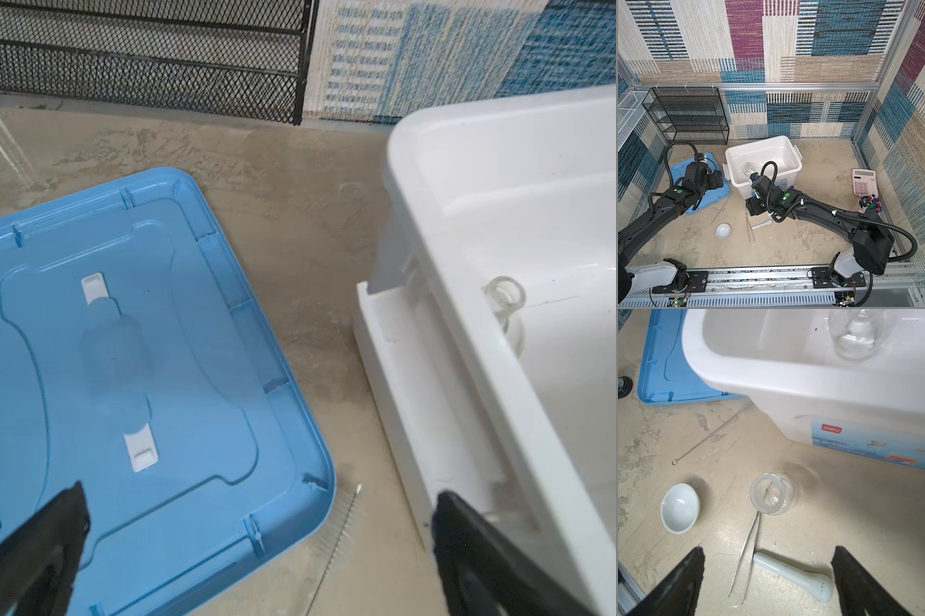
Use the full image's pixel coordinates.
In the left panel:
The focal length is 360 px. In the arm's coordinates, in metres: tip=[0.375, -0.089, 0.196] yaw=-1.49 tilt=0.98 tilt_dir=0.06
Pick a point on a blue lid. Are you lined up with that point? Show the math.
Blue lid: at (122, 354)
Spot straight below the gripper: (247, 521)
Gap right in the picture: about -0.103 m
Gap up in the picture: about 0.112 m
Picture right, in the arm's axes = (cos(yaw), sin(yaw)) = (cos(-1.49), sin(-1.49)) = (0.081, -0.997)
Picture up, in the arm's axes = (-sin(yaw), cos(yaw)) = (0.997, 0.081)
Move = gap right * picture right + gap up * picture up = -0.103 * (0.081, -0.997) + 0.112 * (0.997, 0.081) = (0.103, 0.112) m
Goal = tip + move = (0.375, -0.089) + (0.103, 0.112) = (0.478, 0.023) m
Length of the move = sqrt(0.103^2 + 0.112^2) = 0.152 m
Lined up (within 0.02 m)? 0.152 >= 0.02, so no
